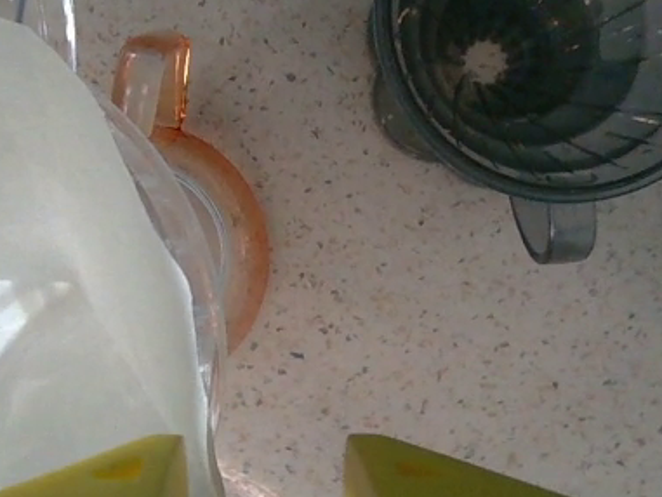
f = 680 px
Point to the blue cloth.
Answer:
No blue cloth in view, so I can't say.
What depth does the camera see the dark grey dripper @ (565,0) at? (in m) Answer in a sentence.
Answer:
I'd estimate 0.238 m.
